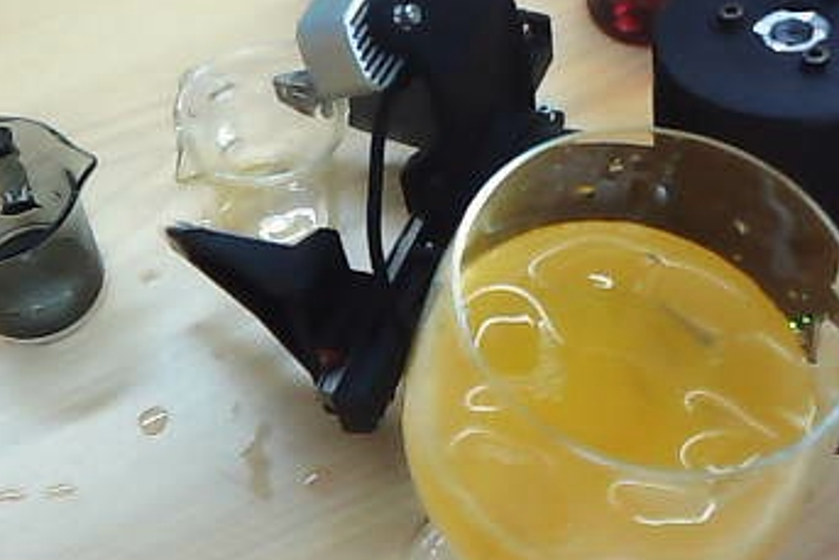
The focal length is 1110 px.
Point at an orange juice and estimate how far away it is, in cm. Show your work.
Pixel: (583, 443)
Edge pixels: (409, 366), (800, 477)
Span in the image = sqrt((800 - 409)**2 + (477 - 366)**2) = 406 px
True span ~ 7.0 cm
Depth = focal length * true span / span in the image = 1110 * 7.0 / 406 = 19.1 cm
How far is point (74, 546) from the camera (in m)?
0.360
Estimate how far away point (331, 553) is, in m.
0.355
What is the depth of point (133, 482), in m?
0.371
